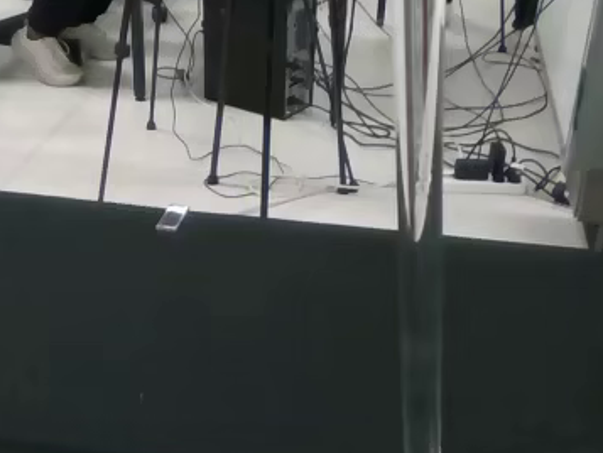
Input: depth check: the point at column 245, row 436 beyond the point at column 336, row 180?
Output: No
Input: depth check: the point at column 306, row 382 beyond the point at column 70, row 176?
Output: No
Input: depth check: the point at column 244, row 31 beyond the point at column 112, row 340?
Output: Yes
